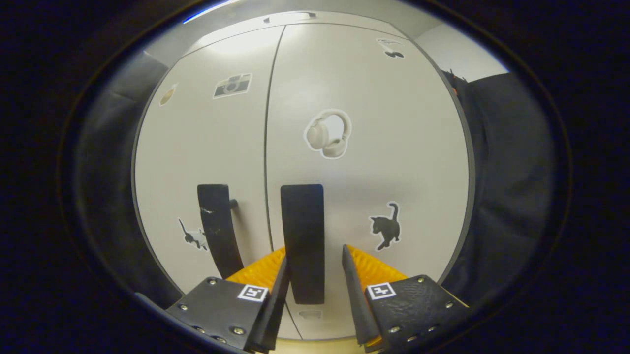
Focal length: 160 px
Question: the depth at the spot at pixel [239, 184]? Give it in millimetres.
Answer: 142 mm

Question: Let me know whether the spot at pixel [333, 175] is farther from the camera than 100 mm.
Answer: Yes

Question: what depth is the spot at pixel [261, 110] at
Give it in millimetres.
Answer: 139 mm

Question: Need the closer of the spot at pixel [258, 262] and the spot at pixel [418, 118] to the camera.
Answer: The spot at pixel [258, 262]

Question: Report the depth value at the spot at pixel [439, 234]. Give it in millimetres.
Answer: 146 mm

